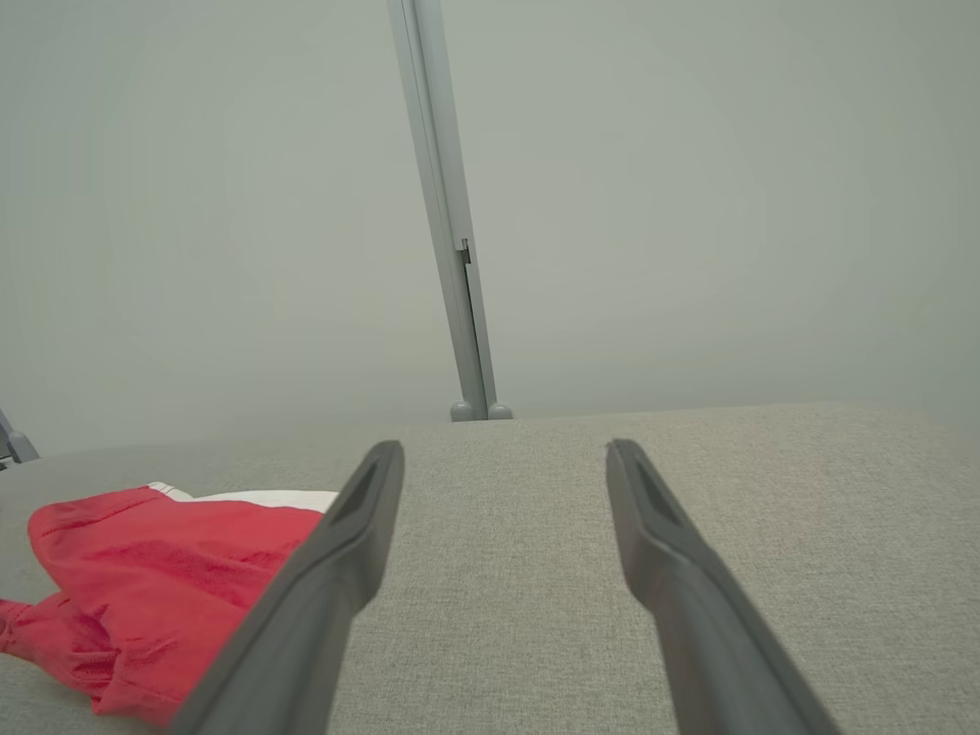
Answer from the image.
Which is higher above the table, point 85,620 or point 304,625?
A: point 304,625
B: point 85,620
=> A
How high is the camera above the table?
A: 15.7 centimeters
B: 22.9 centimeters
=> B
